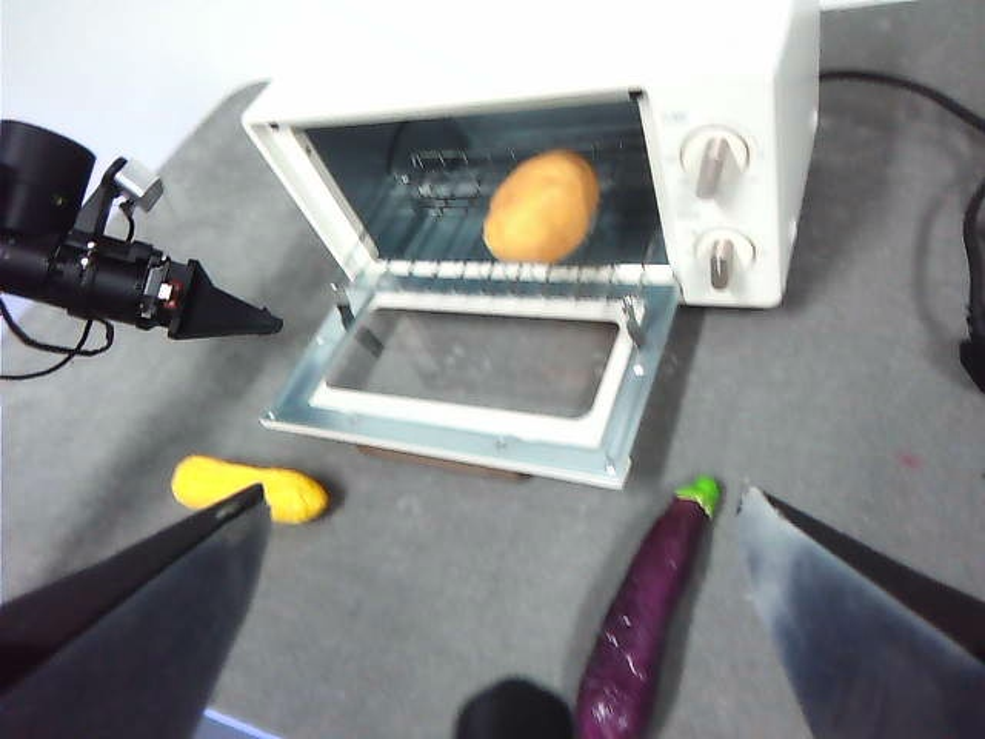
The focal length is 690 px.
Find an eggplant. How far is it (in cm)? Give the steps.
Position in the image: (617, 693)
Endpoints: (615, 598), (672, 616)
Size in the image = √((672 - 615)² + (616 - 598)²) = 60 px
Actual size ≈ 3.1 cm
Depth = focal length × actual size / size in the image = 690 × 3.1 / 60 = 35.6 cm
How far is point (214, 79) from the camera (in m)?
1.024
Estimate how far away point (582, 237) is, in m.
0.473
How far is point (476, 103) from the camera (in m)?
0.402
